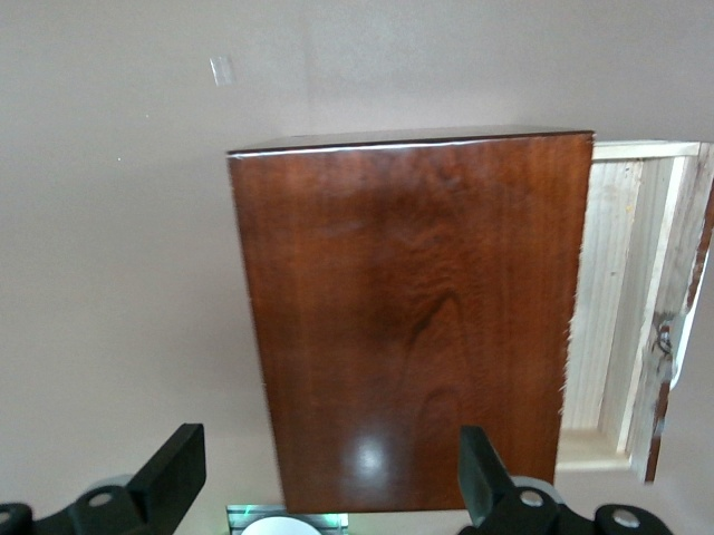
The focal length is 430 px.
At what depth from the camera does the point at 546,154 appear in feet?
0.975

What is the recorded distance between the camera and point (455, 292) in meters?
0.333

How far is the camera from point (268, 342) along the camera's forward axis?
0.354 meters

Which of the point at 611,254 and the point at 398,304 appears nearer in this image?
the point at 398,304

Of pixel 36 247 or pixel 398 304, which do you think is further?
pixel 36 247

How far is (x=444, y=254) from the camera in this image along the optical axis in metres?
0.323

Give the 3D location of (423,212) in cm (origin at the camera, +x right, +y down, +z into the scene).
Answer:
(4.5, -4.3, 31.3)

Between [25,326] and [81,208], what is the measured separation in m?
0.202

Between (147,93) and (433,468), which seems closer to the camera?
(433,468)

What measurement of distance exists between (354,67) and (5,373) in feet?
2.124

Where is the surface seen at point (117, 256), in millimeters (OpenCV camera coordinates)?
(-314, -20, 555)

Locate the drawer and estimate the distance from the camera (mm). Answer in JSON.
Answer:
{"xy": [625, 290], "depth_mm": 419}

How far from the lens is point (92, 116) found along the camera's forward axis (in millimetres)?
497

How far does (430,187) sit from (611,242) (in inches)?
8.63

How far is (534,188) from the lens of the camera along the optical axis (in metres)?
0.305

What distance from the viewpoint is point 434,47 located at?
463 mm

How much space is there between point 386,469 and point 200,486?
0.285 m

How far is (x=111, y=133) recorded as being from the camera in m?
0.503
